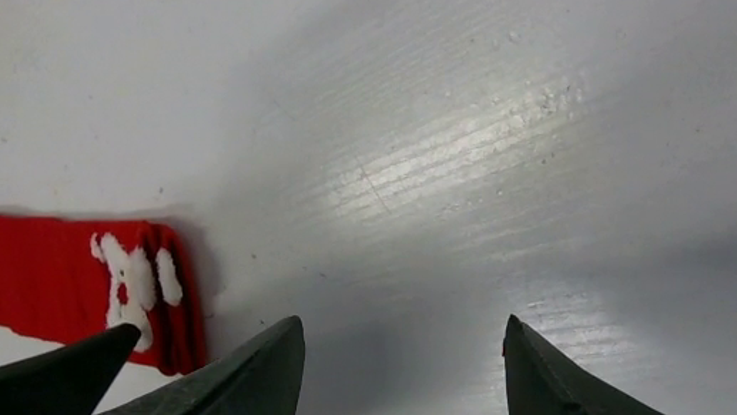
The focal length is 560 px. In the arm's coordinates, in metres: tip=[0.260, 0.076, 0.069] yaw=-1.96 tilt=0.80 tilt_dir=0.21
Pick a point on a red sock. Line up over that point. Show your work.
Red sock: pixel (50, 280)
Where the gripper would land: (497, 279)
Offset right in the picture ≈ -0.285 m
Offset up in the picture ≈ -0.035 m
Picture right, in the arm's axes = (cos(yaw), sin(yaw)) = (cos(-1.96), sin(-1.96)) = (-0.379, -0.925)
Picture up, in the arm's axes = (-sin(yaw), cos(yaw)) = (0.925, -0.379)
Move = offset right × picture right + offset up × picture up = -0.285 × (-0.379, -0.925) + (-0.035) × (0.925, -0.379) = (0.076, 0.277) m
New position = tip + move = (0.260, 0.076) + (0.076, 0.277) = (0.336, 0.353) m
Distance to move = √(0.076² + 0.277²) = 0.287 m
Lined up already (within 0.02 m)? 0.287 ≥ 0.02, so no
